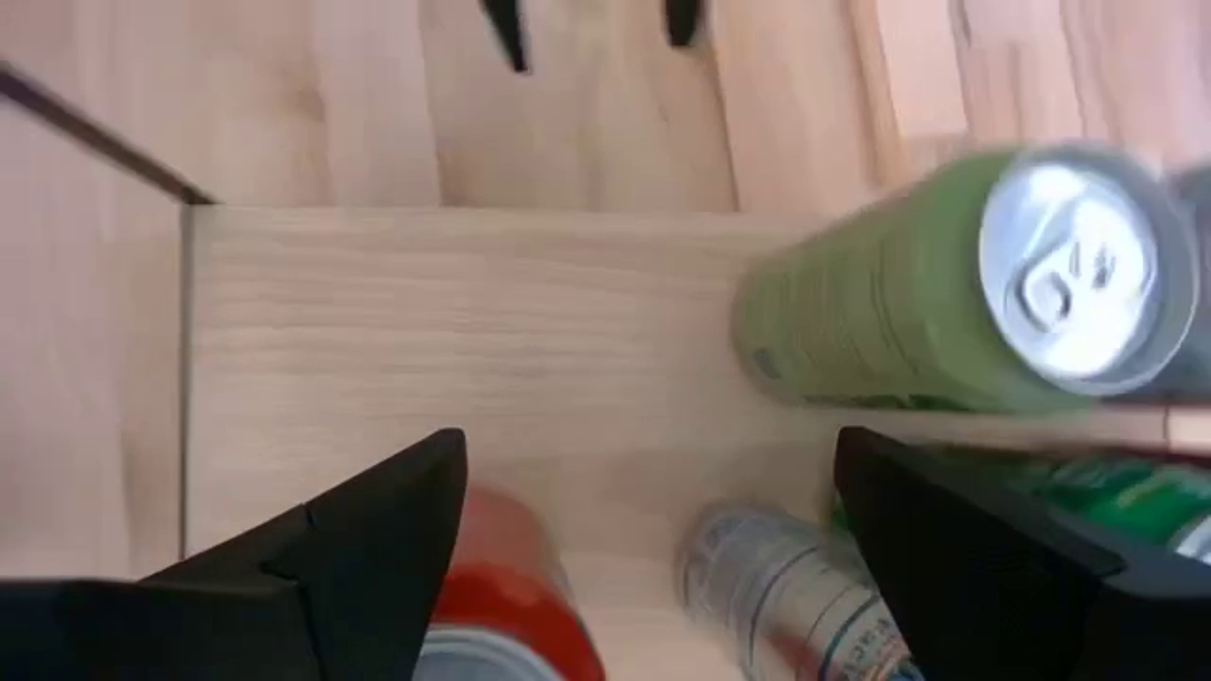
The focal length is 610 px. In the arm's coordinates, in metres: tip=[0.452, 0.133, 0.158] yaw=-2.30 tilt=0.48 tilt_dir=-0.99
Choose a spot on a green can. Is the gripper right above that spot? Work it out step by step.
Green can: pixel (990, 296)
Going straight down, the gripper lands at: (583, 427)
Error right in the image ≈ 0.073 m
Error up in the image ≈ 0.031 m
Image right, in the arm's axes = (cos(yaw), sin(yaw)) = (cos(-2.30), sin(-2.30)) = (-0.666, -0.746)
Image up, in the arm's axes = (-sin(yaw), cos(yaw)) = (0.746, -0.666)
Move = error right × image right + error up × image up = 0.073 × (-0.666, -0.746) + 0.031 × (0.746, -0.666) = (-0.025, -0.075) m
Target = tip + move = (0.452, 0.133) + (-0.025, -0.075) = (0.427, 0.058) m
Length of the move = √((-0.025)² + (-0.075)²) = 0.079 m
Lined up (within 0.02 m)? 0.079 ≥ 0.02, so no
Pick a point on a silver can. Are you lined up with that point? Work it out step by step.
Silver can: pixel (1087, 233)
Going straight down, the gripper lands at: (583, 427)
Error right in the image ≈ 0.097 m
Error up in the image ≈ 0.046 m
Image right, in the arm's axes = (cos(yaw), sin(yaw)) = (cos(-2.30), sin(-2.30)) = (-0.666, -0.746)
Image up, in the arm's axes = (-sin(yaw), cos(yaw)) = (0.746, -0.666)
Move = error right × image right + error up × image up = 0.097 × (-0.666, -0.746) + 0.046 × (0.746, -0.666) = (-0.030, -0.103) m
Target = tip + move = (0.452, 0.133) + (-0.030, -0.103) = (0.422, 0.030) m
Length of the move = √((-0.030)² + (-0.103)²) = 0.107 m
Lined up (within 0.02 m)? 0.107 ≥ 0.02, so no
